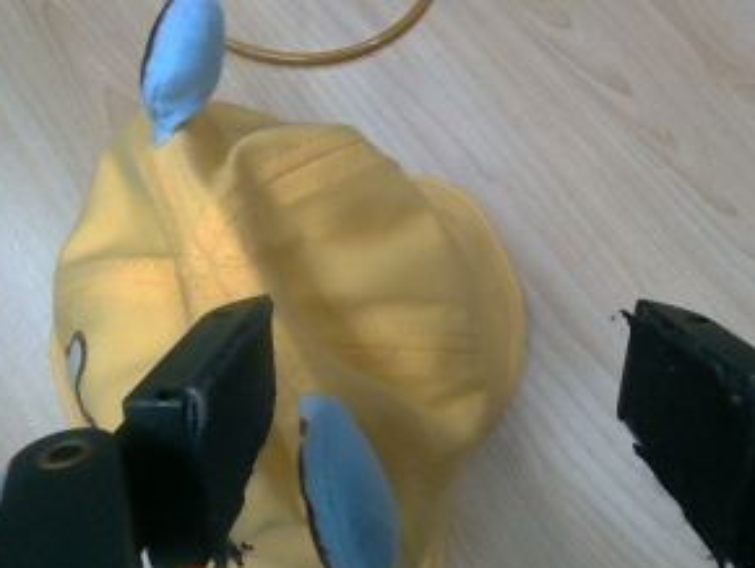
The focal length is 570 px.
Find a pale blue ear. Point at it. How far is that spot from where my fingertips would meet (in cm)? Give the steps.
Where the fingertips would meet: at (437, 345), depth: about 11.2 cm
Pale blue ear: at (183, 58), depth: about 13.6 cm
Forward = object depth - fingertip depth = 13.6 - 11.2 = 2.4 cm
Right of the fingertips: about -5.9 cm
Down from the fingertips: about -6.8 cm
Total distance = sqrt(forward^2 + right^2 + down^2) = sqrt(2.4^2 + (-5.9)^2 + (-6.8)^2) = 9.3 cm
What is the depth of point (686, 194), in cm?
29.3
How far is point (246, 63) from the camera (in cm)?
28.8
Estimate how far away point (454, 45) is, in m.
0.301
